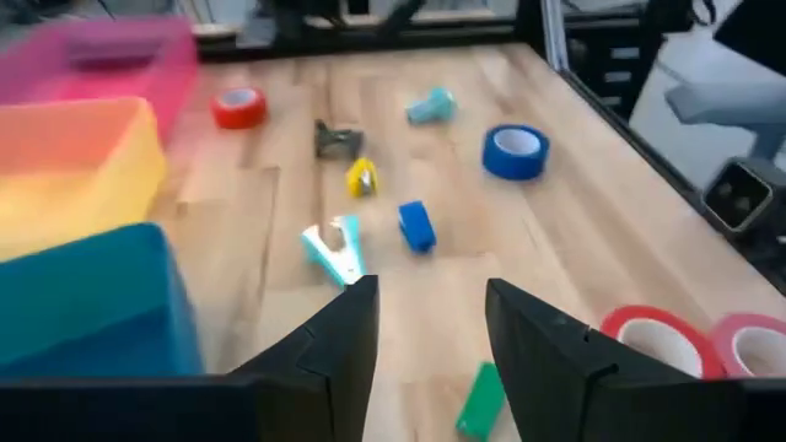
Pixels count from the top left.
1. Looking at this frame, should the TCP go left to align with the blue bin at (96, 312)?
yes
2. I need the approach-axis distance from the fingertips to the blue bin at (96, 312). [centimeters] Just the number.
11.8
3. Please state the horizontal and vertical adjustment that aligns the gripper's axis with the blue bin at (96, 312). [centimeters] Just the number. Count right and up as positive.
[-20.0, -8.2]
